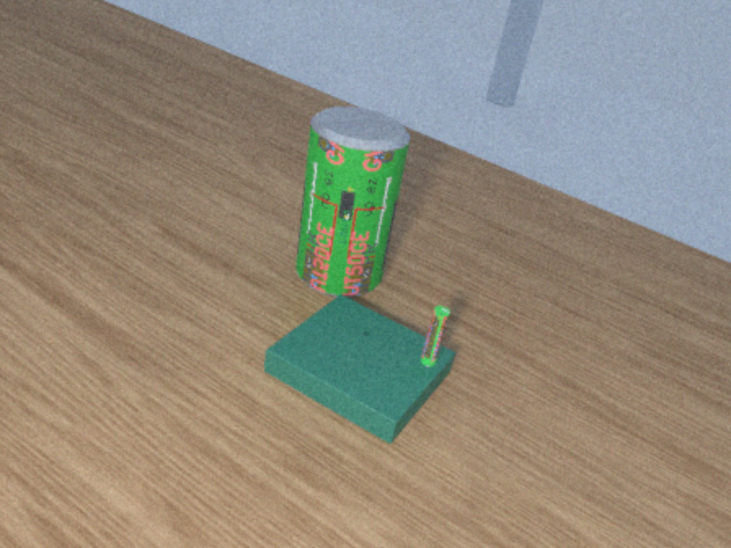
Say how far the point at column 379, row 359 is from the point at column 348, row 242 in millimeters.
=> 89mm
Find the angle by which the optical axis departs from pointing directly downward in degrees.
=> 57 deg
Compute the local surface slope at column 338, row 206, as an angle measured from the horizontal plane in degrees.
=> 90 deg
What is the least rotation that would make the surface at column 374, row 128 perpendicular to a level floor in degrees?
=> 90 deg
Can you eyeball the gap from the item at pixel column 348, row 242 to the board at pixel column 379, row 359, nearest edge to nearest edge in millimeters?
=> 15mm
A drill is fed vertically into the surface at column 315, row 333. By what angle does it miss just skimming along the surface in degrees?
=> 90 deg
